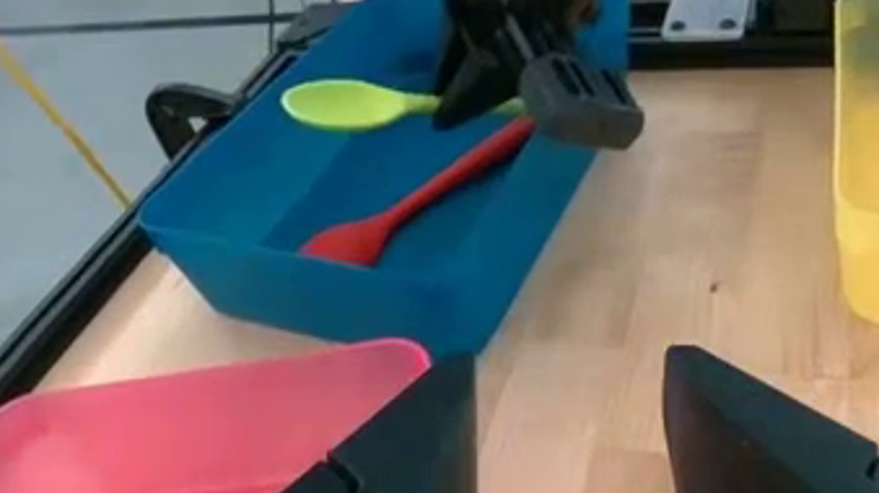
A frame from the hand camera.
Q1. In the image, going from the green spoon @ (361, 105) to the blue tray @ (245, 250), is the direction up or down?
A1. down

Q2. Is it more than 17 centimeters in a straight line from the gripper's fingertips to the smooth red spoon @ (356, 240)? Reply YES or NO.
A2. YES.

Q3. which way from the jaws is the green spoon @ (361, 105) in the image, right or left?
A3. left

